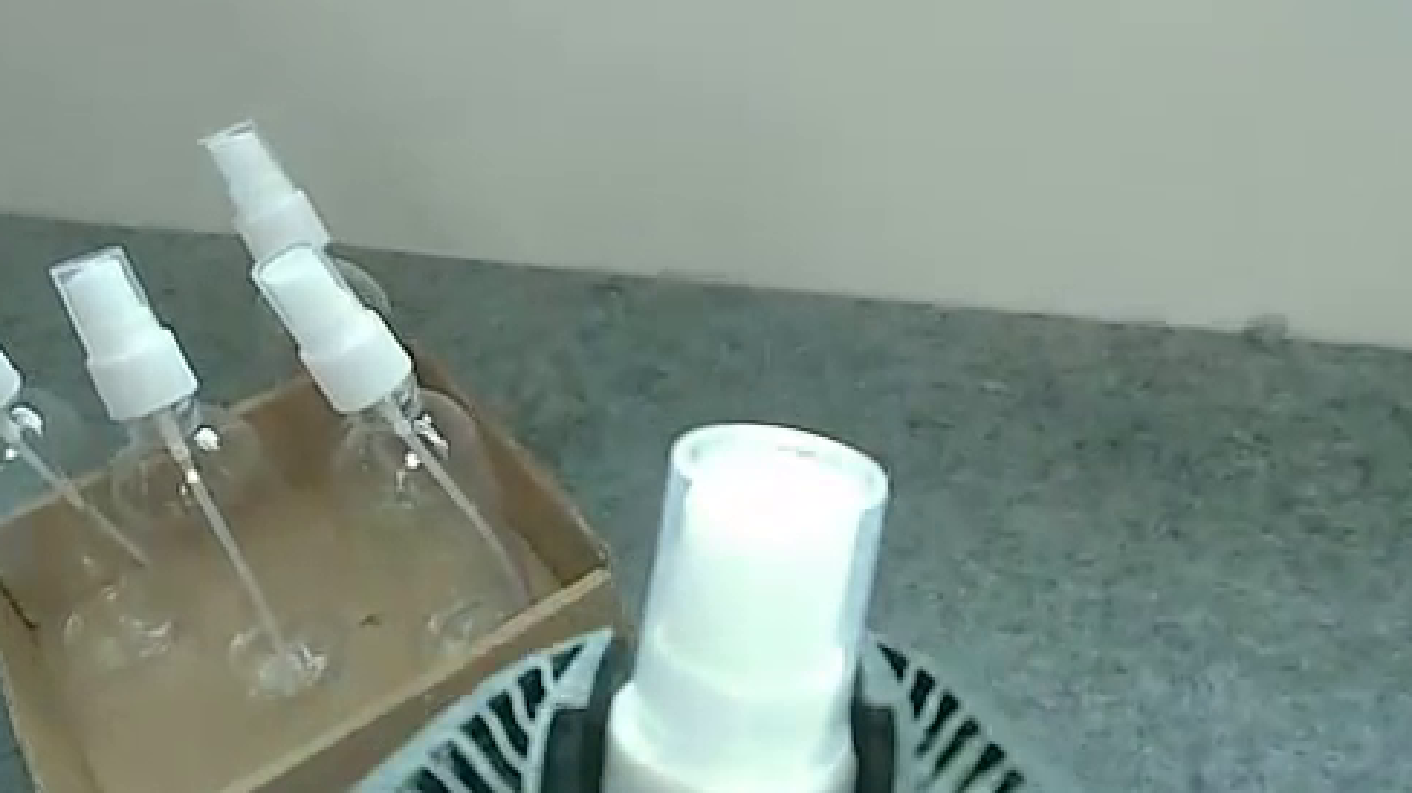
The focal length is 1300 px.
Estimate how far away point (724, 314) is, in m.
0.517
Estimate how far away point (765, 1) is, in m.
0.440
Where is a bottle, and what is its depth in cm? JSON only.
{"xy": [412, 473], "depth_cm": 34.4}
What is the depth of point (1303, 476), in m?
0.421
